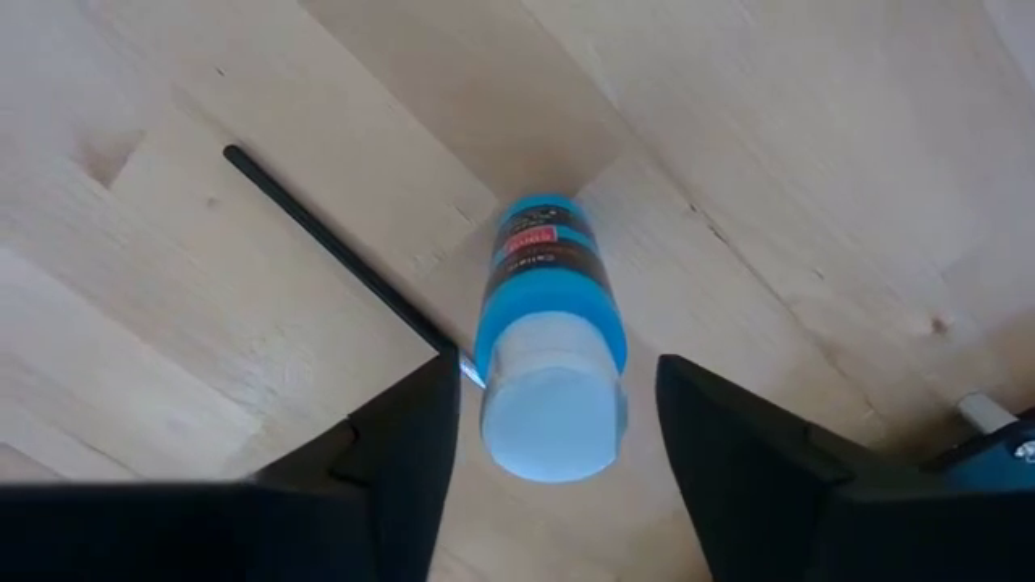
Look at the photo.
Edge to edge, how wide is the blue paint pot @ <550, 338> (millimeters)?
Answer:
Measured across, the blue paint pot @ <550, 338> comes to 33 mm.
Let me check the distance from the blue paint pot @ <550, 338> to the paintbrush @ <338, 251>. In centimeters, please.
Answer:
Between the blue paint pot @ <550, 338> and the paintbrush @ <338, 251>, the distance is 11.2 cm.
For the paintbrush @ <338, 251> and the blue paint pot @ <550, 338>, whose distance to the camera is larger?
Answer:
Measured from the camera, the farther of the paintbrush @ <338, 251> and the blue paint pot @ <550, 338> is the paintbrush.
